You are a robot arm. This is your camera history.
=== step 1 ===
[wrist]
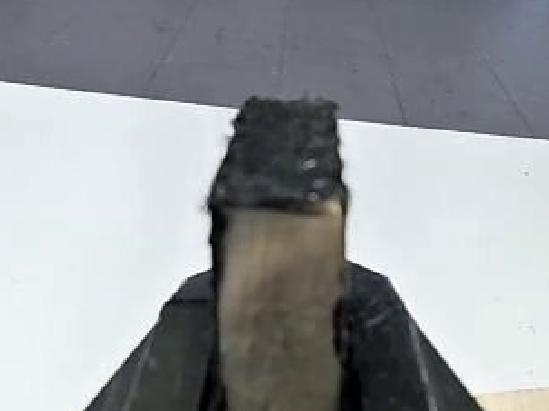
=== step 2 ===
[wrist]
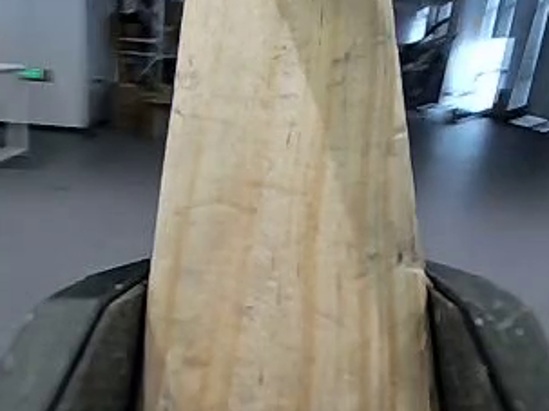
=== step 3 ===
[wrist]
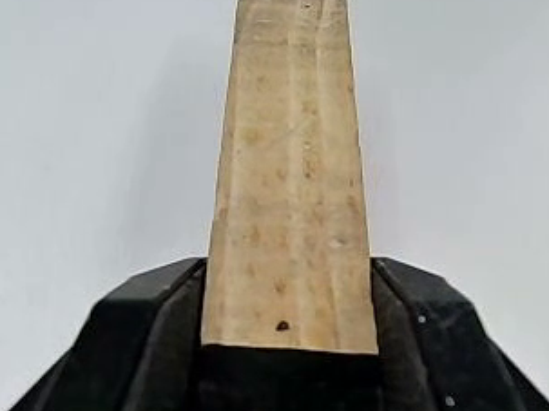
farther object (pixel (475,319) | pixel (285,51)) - pixel (285,51)
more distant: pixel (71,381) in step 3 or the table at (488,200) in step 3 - the table at (488,200) in step 3
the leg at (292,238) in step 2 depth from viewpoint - 84 mm
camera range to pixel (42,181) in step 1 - 310 mm
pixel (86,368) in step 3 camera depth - 63 mm
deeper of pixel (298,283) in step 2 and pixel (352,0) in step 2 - pixel (352,0) in step 2
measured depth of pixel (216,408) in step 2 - 73 mm
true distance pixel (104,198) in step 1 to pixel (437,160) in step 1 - 209 mm
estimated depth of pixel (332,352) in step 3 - 82 mm
